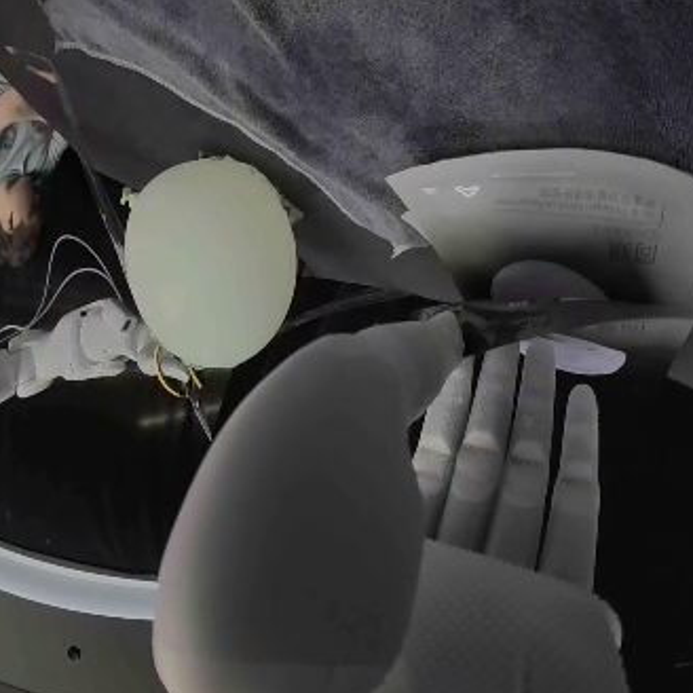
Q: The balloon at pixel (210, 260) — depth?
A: Around 223 mm
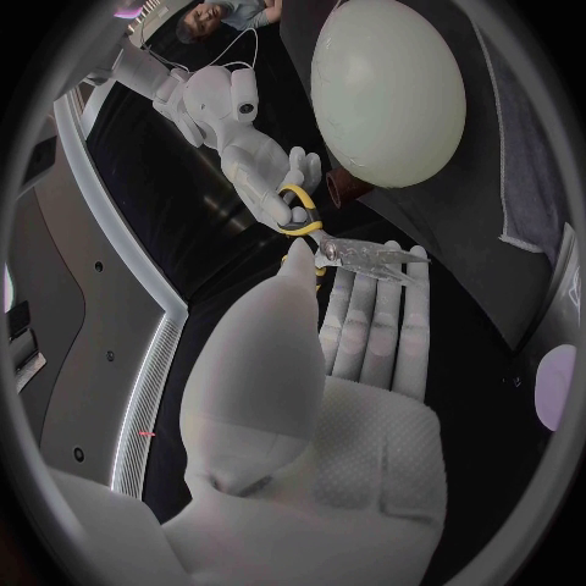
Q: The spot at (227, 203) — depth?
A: Around 1124 mm
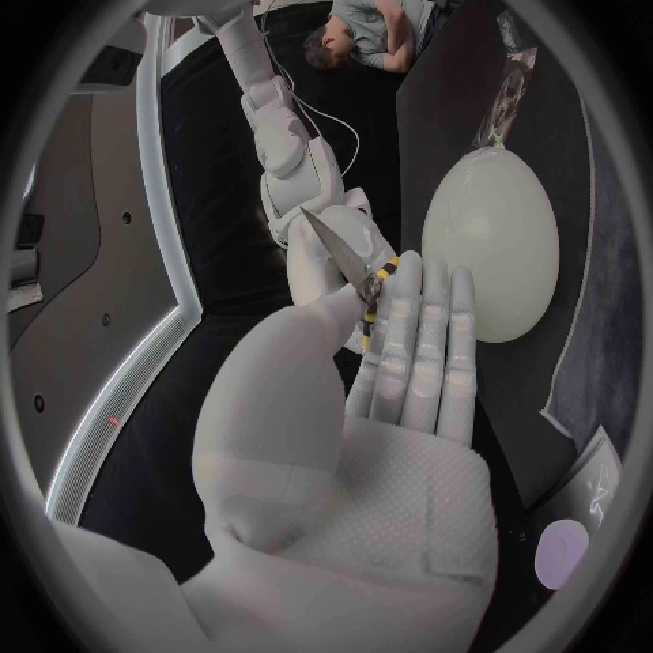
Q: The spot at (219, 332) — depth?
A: Around 1279 mm
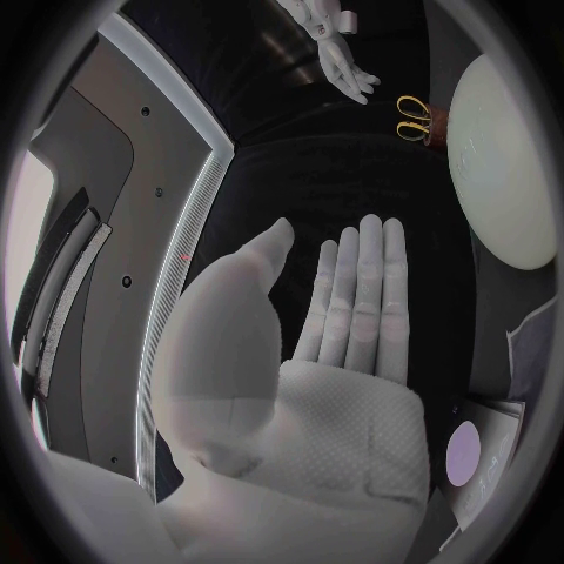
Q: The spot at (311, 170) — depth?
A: Around 876 mm
